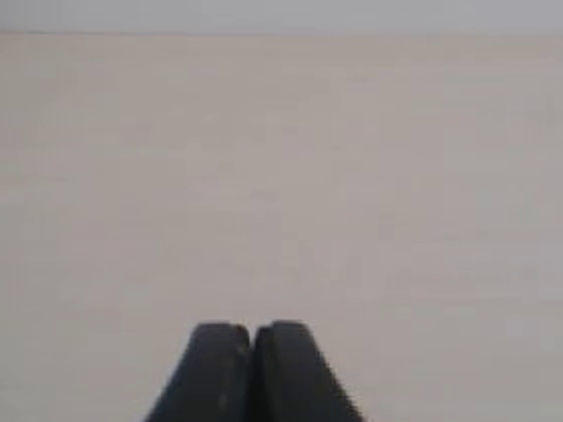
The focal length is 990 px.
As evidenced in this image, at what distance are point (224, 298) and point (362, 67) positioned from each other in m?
0.27

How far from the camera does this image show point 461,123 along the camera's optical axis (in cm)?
61.1

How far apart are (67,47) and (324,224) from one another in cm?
27.1

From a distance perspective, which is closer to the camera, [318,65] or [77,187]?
[77,187]

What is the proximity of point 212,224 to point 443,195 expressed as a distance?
128mm

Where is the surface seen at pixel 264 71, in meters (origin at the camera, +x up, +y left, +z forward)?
(0.094, 0.011, 0.664)

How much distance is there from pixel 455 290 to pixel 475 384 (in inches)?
2.41

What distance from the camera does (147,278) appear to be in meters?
0.47

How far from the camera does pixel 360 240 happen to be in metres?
0.50

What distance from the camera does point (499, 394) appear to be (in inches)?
16.48

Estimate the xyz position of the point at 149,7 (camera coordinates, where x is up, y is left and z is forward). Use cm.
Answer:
(14.8, 9.5, 70.6)

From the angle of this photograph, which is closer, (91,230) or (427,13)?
(91,230)

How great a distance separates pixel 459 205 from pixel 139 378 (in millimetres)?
206

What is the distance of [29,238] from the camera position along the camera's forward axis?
0.49 meters

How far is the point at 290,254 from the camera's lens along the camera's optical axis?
49.1 cm

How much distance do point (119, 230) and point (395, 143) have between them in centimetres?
17.8

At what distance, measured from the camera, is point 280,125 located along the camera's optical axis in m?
0.60

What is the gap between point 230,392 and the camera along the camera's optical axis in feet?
0.33

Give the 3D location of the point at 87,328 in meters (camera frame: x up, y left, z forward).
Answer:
(-0.052, 0.086, 0.441)

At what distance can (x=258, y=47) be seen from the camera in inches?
27.34

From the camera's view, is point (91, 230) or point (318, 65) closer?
point (91, 230)
